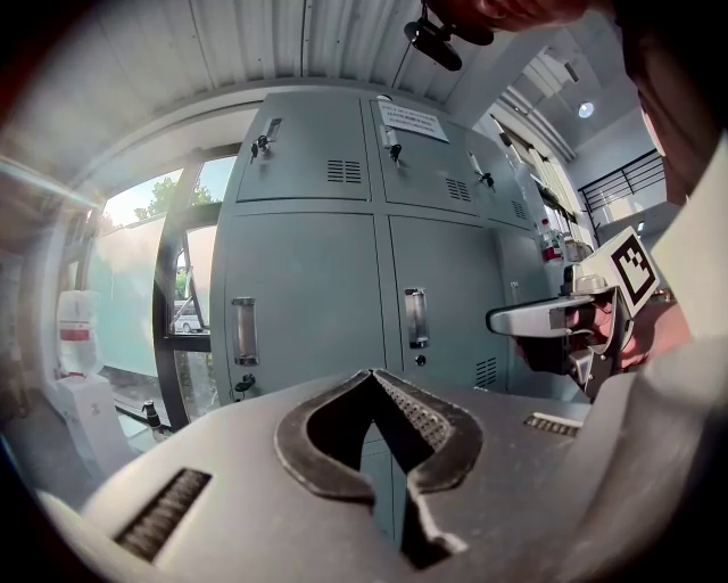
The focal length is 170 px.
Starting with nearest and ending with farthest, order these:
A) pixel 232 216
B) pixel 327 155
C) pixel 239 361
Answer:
pixel 239 361 < pixel 232 216 < pixel 327 155

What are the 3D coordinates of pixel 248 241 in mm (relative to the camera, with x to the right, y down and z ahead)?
(-196, -80, 249)

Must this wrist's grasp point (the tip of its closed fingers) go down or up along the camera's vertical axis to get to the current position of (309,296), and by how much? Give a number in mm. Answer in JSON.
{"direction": "up", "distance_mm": 43}

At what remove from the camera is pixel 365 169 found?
31.9 cm

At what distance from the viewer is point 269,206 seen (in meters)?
0.264

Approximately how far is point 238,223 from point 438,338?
1.373ft

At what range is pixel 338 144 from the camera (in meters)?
0.314

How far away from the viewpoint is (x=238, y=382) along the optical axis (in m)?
0.217

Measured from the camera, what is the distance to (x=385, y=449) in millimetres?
250

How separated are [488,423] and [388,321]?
0.247 metres

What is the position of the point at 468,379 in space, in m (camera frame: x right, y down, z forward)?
(0.215, 0.190, 0.308)

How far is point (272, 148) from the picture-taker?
0.911 ft

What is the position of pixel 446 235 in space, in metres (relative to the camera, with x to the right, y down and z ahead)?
(0.173, -0.118, 0.341)

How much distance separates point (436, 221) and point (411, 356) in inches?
11.02

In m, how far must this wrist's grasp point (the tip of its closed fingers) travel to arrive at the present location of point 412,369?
0.209

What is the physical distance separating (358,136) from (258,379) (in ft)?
1.777

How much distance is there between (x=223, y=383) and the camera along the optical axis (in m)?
0.210

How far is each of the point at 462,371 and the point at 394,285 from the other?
23.1 cm

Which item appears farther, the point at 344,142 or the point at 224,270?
the point at 344,142

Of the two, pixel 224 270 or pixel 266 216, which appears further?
pixel 266 216

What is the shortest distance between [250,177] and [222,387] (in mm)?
383

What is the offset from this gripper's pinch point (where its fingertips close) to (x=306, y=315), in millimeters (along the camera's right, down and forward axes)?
(-101, -13, 148)

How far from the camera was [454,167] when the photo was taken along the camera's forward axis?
15.21 inches

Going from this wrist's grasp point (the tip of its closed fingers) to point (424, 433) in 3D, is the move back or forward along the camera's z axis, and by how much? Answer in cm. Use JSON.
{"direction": "back", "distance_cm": 5.7}

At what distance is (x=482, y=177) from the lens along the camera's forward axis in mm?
396

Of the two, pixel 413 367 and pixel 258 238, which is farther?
pixel 413 367

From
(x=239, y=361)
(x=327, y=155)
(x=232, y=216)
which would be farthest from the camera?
(x=327, y=155)
